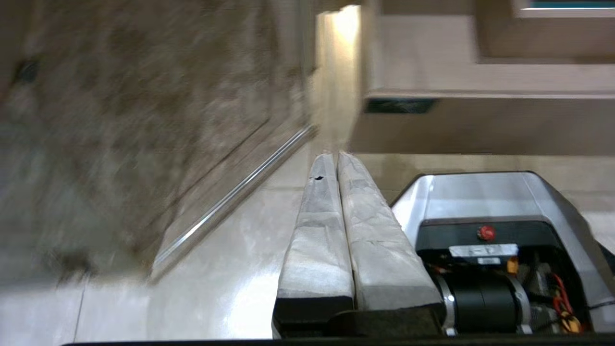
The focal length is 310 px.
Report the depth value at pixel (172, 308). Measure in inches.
29.3 inches.
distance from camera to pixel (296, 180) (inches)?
32.8 inches.
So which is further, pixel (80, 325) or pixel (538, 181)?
Pixel (80, 325).
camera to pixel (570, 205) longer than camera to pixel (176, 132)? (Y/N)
N.
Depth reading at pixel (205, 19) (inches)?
36.8 inches.
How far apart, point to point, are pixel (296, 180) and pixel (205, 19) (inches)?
22.1 inches.
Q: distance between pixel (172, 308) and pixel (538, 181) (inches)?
32.7 inches.
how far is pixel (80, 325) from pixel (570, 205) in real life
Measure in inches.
42.3 inches.
